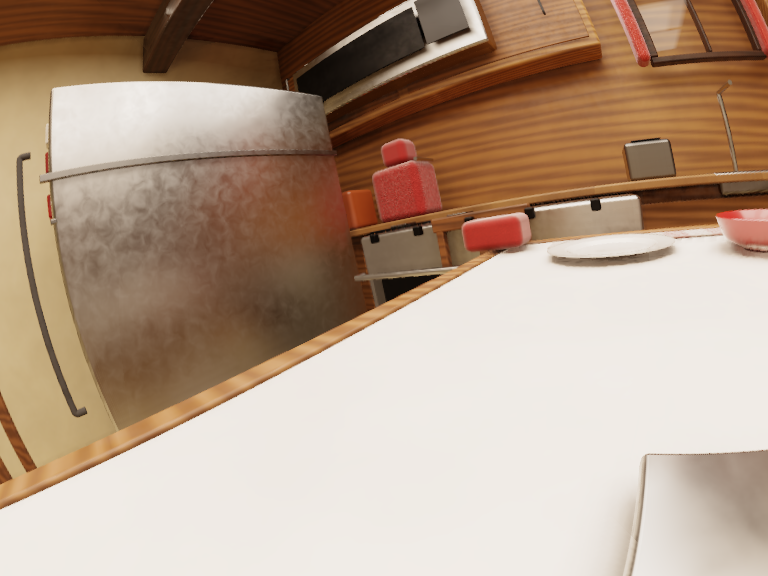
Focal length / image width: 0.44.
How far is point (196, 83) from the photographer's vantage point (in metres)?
1.24

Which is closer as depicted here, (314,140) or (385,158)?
(314,140)

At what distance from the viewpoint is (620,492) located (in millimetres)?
95

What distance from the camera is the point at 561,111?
65.33 inches

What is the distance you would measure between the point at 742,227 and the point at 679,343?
1.132ft

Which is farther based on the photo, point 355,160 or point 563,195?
point 355,160

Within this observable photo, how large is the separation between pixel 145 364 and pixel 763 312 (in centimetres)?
160.4

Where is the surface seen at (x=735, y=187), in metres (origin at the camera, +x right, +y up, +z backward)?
(1.433, 0.410, -0.794)

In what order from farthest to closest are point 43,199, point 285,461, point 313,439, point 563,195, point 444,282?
1. point 43,199
2. point 563,195
3. point 444,282
4. point 313,439
5. point 285,461

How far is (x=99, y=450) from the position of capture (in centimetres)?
18.1

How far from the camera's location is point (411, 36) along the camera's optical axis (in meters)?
1.64

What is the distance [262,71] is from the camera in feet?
9.23

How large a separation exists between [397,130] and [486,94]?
75.3cm

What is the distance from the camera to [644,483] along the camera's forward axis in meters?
0.08

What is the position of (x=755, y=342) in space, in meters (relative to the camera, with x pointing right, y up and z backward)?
(0.266, -0.039, -0.133)

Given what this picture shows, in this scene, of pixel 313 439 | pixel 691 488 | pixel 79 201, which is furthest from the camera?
pixel 79 201

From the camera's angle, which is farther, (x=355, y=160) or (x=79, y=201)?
(x=355, y=160)

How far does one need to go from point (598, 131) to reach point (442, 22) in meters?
1.11

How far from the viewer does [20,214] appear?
685mm

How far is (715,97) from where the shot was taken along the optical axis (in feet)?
3.34

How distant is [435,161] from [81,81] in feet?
9.41

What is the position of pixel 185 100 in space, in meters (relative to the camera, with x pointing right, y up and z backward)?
(-0.921, 0.870, -1.211)

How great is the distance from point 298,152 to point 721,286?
1.86 meters
